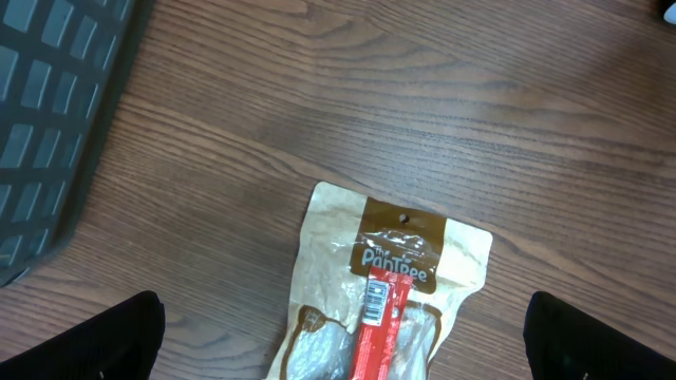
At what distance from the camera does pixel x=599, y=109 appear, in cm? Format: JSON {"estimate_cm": 28.7}
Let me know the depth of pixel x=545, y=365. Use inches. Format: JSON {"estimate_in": 3.3}
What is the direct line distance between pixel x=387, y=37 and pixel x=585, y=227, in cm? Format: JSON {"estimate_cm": 23.3}
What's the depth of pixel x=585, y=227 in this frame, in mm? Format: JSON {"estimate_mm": 290}
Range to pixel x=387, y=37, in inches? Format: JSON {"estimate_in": 11.2}
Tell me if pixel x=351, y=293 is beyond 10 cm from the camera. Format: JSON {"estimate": true}
